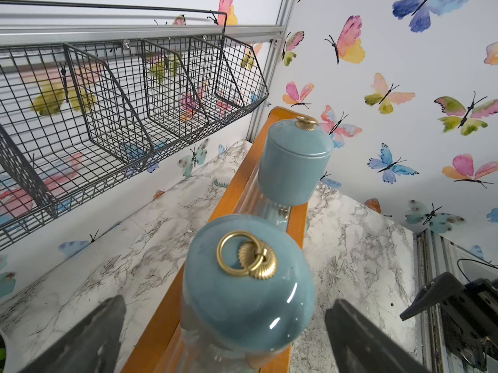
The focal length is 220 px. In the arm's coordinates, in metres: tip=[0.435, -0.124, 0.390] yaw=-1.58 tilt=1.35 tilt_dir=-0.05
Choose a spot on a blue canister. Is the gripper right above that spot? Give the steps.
Blue canister: at (298, 147)
Where the gripper would land: (220, 316)
Gap right in the picture: about 0.083 m
Gap up in the picture: about 0.161 m
Picture right, in the arm's axes = (cos(yaw), sin(yaw)) = (cos(-1.58), sin(-1.58)) = (-0.009, -1.000)
Picture up, in the arm's axes = (-sin(yaw), cos(yaw)) = (1.000, -0.009)
Move = gap right * picture right + gap up * picture up = 0.083 * (-0.009, -1.000) + 0.161 * (1.000, -0.009) = (0.160, -0.084) m
New position = tip + move = (0.435, -0.124) + (0.160, -0.084) = (0.595, -0.208) m
Length of the move = sqrt(0.160^2 + (-0.084)^2) = 0.181 m
Lined up (within 0.02 m)? 0.181 >= 0.02, so no
